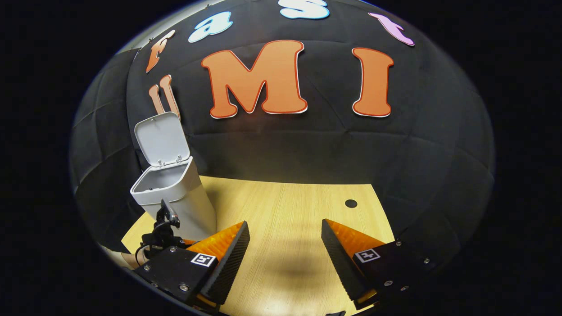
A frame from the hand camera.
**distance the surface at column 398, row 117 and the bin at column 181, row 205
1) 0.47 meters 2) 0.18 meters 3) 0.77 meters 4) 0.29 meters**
3

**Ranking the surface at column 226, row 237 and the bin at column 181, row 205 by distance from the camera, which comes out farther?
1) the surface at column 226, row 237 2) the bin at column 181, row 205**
2

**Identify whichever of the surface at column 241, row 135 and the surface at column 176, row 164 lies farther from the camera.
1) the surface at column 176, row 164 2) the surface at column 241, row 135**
2

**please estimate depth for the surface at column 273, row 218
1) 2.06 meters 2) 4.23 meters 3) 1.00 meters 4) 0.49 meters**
4

